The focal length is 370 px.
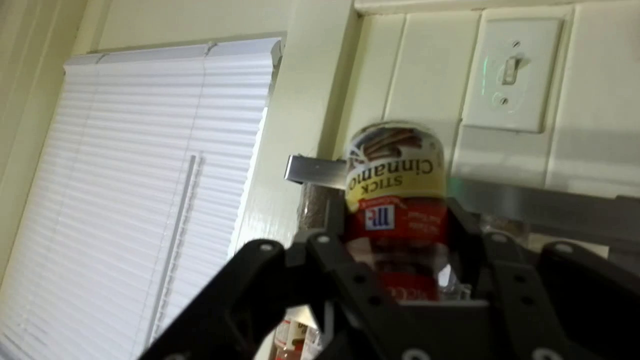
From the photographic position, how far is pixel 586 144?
33.2 centimetres

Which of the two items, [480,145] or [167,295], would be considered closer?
[480,145]

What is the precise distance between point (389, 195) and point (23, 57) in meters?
1.21

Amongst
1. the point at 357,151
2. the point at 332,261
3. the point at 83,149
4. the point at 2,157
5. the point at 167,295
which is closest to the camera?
the point at 332,261

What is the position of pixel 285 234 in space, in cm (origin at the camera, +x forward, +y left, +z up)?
(43.4, 4.5, -6.2)

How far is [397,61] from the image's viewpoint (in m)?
0.44

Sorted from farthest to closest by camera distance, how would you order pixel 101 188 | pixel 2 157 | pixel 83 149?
pixel 2 157 → pixel 83 149 → pixel 101 188

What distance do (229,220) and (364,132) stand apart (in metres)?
0.46

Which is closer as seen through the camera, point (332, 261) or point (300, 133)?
point (332, 261)

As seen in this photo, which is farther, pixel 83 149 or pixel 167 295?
pixel 83 149

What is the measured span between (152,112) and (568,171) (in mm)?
725

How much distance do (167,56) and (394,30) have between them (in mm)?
528

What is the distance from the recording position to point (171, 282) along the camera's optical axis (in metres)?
0.62

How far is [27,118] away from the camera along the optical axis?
962 mm

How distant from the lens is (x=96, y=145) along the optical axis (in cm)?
83.9

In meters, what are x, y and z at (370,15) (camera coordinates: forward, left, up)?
(0.461, -0.059, 0.209)

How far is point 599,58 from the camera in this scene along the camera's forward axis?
0.34 m

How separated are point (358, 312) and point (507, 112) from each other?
1.158ft

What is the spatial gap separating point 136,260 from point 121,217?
107 mm

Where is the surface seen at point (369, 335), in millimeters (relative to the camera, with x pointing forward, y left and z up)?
(75, -9, -31)

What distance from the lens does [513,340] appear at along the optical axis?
0.07 m

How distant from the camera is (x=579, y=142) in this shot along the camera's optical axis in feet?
1.10

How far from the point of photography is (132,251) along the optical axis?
0.69 metres
